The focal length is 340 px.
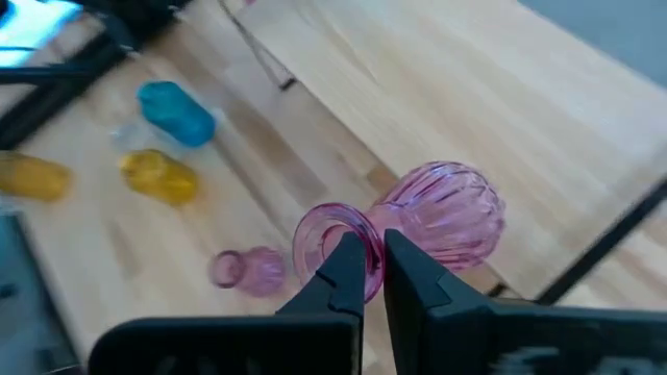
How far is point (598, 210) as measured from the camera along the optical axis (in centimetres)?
24.9

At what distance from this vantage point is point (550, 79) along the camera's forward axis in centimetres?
28.4

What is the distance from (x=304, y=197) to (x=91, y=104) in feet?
1.463

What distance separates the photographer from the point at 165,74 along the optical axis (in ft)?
1.893

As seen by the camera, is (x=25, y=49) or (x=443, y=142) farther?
(x=25, y=49)

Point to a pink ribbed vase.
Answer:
(443, 213)

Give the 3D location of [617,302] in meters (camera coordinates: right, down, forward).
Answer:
(0.292, 0.121, 0.352)

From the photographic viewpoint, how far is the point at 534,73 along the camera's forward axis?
288 mm

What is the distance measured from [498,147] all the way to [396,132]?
0.085 metres

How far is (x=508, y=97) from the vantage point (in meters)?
0.288

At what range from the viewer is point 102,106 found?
0.587 m

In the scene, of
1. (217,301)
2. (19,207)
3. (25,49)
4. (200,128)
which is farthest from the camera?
(25,49)

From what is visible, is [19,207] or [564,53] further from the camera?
[19,207]

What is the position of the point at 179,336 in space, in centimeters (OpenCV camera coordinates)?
(-1.7, 1.6, 3.5)

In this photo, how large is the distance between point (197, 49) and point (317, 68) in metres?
0.347

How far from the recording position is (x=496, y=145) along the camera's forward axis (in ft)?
0.914

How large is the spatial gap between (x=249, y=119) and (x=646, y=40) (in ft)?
1.798

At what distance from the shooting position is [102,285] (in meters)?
0.487
